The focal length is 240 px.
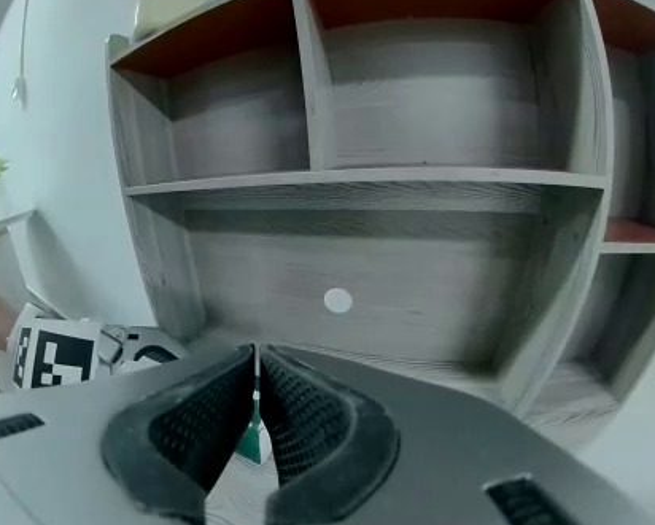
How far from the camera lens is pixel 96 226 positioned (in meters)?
0.506

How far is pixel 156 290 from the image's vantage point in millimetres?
364

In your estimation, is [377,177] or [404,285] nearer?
[377,177]

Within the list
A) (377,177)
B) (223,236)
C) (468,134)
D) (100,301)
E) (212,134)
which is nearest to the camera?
(377,177)

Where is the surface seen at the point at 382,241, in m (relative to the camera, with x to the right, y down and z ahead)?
(0.083, -0.031, 0.371)

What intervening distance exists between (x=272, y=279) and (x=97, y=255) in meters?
0.645

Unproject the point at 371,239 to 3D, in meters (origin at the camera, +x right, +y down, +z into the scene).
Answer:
(0.067, -0.034, 0.373)

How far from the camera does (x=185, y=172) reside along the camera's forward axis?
1.244 feet

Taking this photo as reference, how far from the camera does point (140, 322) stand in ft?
2.047

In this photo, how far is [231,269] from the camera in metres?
0.447

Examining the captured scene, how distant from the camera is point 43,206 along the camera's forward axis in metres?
0.538

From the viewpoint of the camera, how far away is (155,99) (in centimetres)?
28.7

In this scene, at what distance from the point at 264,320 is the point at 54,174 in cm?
91.5

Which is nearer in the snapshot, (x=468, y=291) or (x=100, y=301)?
(x=468, y=291)

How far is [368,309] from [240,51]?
1.564 ft

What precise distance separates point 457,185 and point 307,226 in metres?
0.222

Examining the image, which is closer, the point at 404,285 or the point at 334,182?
the point at 334,182

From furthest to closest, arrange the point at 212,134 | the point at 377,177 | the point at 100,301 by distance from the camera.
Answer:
the point at 100,301 → the point at 212,134 → the point at 377,177

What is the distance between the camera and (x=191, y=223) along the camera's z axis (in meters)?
0.418

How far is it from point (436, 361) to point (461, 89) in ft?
1.434

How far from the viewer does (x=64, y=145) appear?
40.8cm

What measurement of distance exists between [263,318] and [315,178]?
34.6 centimetres

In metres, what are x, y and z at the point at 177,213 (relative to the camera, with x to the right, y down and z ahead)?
(-0.284, -0.089, 0.391)
